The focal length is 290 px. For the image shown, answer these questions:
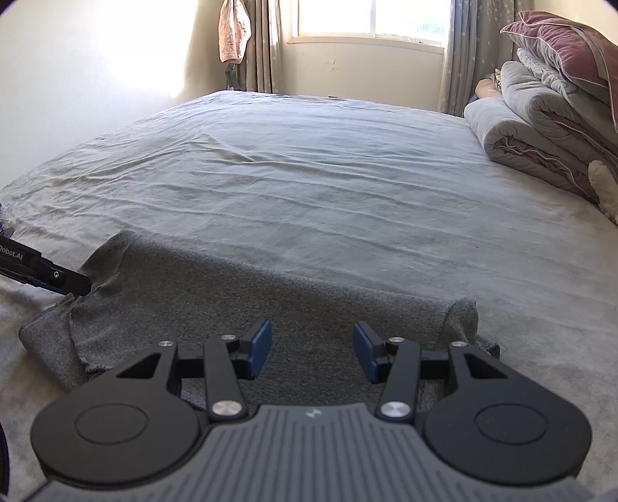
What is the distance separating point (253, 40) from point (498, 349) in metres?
2.77

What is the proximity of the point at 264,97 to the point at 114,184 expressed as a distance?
3.756 ft

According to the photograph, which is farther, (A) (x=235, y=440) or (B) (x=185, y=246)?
(B) (x=185, y=246)

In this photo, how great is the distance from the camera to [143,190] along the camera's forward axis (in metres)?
0.41

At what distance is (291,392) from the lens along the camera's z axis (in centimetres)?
15.9

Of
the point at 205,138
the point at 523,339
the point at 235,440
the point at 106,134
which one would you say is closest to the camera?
the point at 235,440

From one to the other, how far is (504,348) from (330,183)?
12.72 inches

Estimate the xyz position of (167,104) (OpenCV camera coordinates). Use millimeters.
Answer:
(-1139, -1196, 1826)

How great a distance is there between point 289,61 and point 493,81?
175.8 cm

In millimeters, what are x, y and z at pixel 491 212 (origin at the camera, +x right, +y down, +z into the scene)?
(267, -64, 365)

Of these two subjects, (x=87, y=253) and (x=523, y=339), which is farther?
(x=87, y=253)

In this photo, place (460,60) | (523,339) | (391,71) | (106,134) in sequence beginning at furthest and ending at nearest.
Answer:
(391,71) > (460,60) > (106,134) > (523,339)

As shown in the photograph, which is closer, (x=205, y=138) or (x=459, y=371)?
(x=459, y=371)

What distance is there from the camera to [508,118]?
0.53 meters

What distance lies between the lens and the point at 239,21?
1.77 m

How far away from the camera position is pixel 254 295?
0.20 metres

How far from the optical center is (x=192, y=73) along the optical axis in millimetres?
1932

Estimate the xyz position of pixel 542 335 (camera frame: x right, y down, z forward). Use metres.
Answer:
(0.205, 0.071, 0.186)

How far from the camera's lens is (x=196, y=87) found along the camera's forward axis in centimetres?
204.2

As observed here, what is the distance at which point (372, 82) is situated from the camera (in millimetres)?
2101

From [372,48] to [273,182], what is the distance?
2.31 metres

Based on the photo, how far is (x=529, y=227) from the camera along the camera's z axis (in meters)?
0.34

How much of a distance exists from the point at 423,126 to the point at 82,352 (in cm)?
103.4
